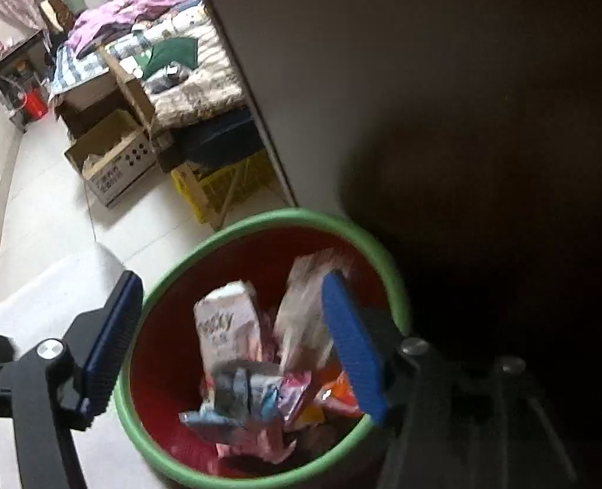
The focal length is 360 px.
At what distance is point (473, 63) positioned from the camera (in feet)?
0.38

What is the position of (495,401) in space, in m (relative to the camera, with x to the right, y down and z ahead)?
(0.045, 0.037, 0.068)

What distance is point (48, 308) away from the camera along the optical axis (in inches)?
14.43

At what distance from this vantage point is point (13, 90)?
87.86 inches

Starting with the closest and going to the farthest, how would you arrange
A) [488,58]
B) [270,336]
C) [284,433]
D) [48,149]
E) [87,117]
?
[488,58]
[284,433]
[270,336]
[87,117]
[48,149]

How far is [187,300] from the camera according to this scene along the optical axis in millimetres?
345

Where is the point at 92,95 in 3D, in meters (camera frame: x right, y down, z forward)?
(-0.795, -0.562, 1.138)

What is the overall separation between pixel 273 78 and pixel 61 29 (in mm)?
3467

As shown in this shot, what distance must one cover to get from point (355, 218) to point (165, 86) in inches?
25.84

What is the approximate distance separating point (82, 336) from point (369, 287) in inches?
8.78

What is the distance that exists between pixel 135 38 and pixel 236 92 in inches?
33.40

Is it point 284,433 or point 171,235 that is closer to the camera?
point 284,433

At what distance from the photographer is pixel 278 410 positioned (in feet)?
0.89

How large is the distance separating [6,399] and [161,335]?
28.0cm

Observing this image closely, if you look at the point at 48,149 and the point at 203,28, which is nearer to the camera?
the point at 203,28

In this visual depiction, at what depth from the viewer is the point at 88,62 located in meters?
1.08

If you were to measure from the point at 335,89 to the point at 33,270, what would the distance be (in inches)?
56.96

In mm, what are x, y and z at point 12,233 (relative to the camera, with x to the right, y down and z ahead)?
(-1409, 0, 1373)

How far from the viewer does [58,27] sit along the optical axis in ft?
7.50

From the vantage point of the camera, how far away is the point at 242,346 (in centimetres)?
31.2

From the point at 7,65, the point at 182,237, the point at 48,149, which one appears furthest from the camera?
the point at 7,65

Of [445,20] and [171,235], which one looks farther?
[171,235]

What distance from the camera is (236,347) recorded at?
31.1 cm
